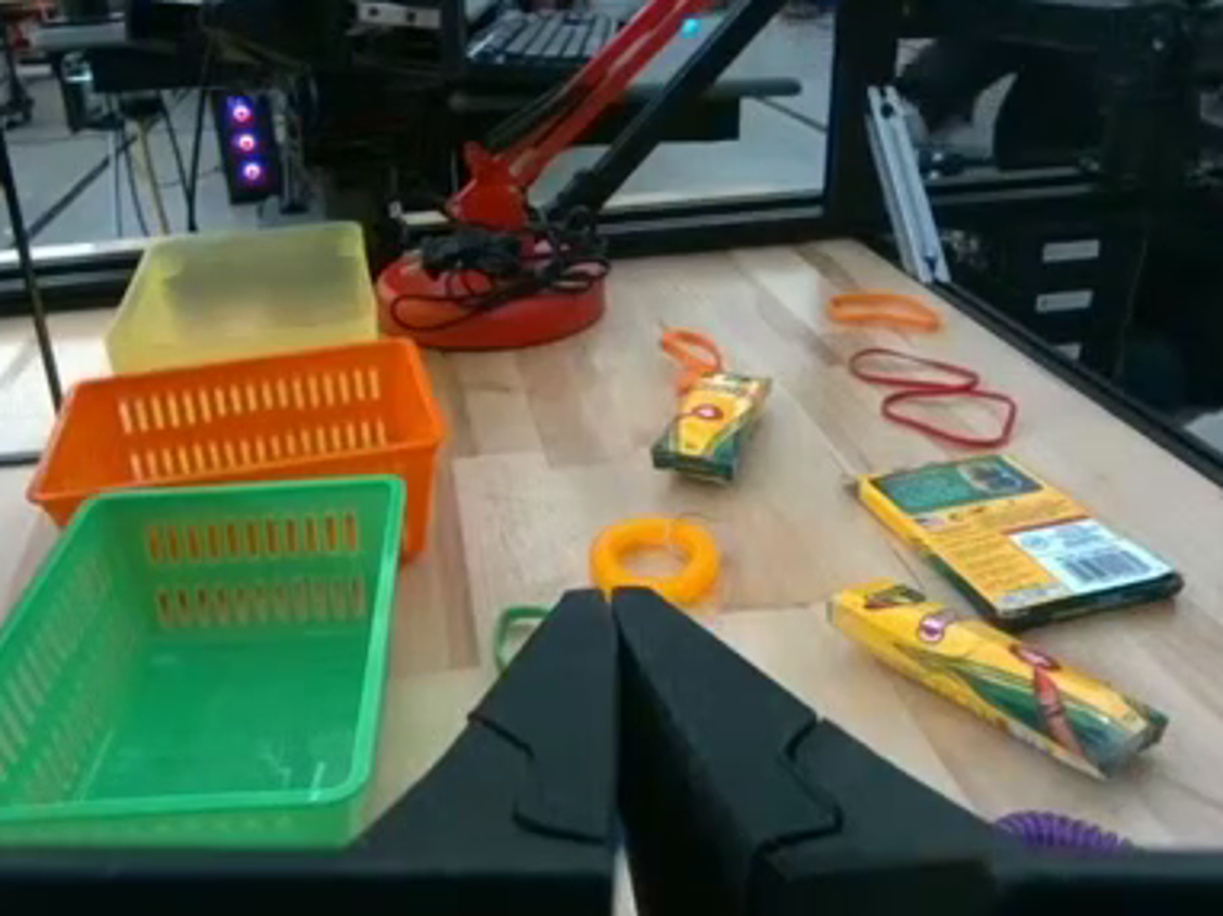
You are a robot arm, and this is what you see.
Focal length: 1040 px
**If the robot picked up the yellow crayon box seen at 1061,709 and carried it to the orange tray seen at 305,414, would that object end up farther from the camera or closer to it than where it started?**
farther

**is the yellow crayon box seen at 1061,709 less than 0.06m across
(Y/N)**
Y

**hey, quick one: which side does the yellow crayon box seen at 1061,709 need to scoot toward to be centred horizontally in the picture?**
left

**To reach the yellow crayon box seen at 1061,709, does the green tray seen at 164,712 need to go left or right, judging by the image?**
right

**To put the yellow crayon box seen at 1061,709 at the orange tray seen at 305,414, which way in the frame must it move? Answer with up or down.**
up

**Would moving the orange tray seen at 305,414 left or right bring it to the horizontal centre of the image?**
right

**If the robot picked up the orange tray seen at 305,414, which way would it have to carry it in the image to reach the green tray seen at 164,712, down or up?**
down

